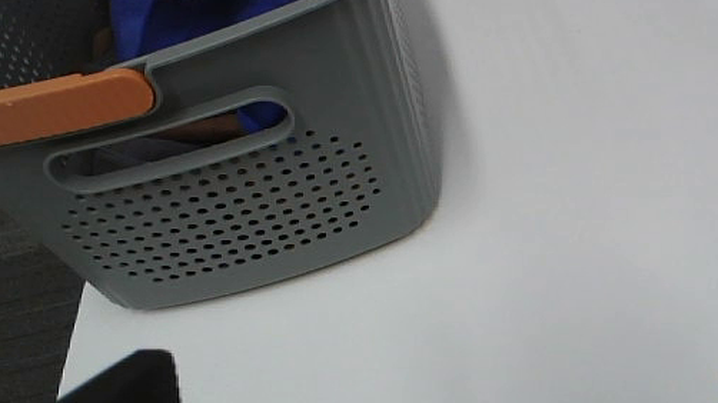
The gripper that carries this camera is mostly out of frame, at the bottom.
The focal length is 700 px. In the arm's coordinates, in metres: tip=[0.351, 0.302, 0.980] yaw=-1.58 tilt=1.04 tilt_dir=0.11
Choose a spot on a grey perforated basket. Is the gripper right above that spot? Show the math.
Grey perforated basket: at (241, 206)
Spot straight below the gripper: below the image
Gap right in the image ~ -0.145 m
Gap up in the image ~ 0.192 m
Image right, in the arm's axes = (cos(yaw), sin(yaw)) = (cos(-1.58), sin(-1.58)) = (-0.009, -1.000)
Image up, in the arm's axes = (-sin(yaw), cos(yaw)) = (1.000, -0.009)
Move = gap right * image right + gap up * image up = -0.145 * (-0.009, -1.000) + 0.192 * (1.000, -0.009) = (0.193, 0.143) m
Goal = tip + move = (0.351, 0.302) + (0.193, 0.143) = (0.544, 0.445) m
Length of the move = sqrt(0.193**2 + 0.143**2) = 0.240 m
Lined up (within 0.02 m)? 0.240 >= 0.02, so no
